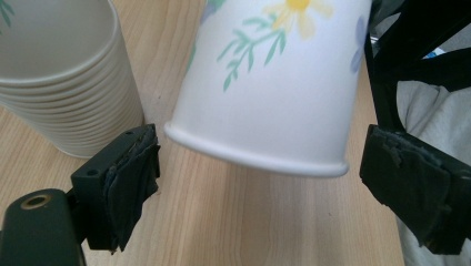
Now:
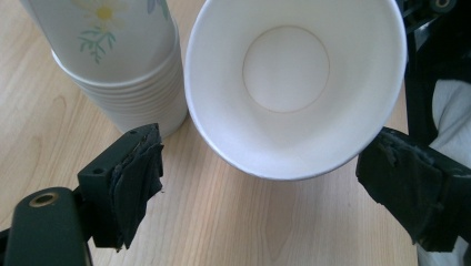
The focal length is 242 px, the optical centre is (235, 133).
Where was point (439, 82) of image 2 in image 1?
[400, 83]
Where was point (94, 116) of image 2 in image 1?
[24, 133]
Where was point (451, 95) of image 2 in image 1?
[413, 95]
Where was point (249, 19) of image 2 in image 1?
out of view
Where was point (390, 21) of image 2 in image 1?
moved
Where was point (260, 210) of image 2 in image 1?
[232, 229]
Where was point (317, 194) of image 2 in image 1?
[294, 205]
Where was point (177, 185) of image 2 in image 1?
hidden
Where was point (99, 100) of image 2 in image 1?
[13, 105]
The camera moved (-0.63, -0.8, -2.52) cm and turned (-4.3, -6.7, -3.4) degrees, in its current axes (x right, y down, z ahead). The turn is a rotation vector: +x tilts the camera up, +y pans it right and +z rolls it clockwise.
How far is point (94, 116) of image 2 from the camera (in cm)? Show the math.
Match in image 1: (24, 133)
Lens distortion: small
Corrected for the turn = (24, 133) rotated by (4.3, 6.7, 3.4) degrees = (69, 105)
Parallax in x = 69 - 94 = -25 px
Pixels from centre = 69 - 235 = -166 px
Depth = (focal length * move right - pixels from centre * move ahead) / parallax = (242 * (-0.63) - (-166) * (-2.52)) / (-25) = (-152.46 - 418.32) / (-25) = -570.78 / (-25) = 22.8 cm
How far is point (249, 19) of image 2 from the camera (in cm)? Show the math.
Match in image 1: out of view, so can't triangulate
Depth ~ 8.8 cm
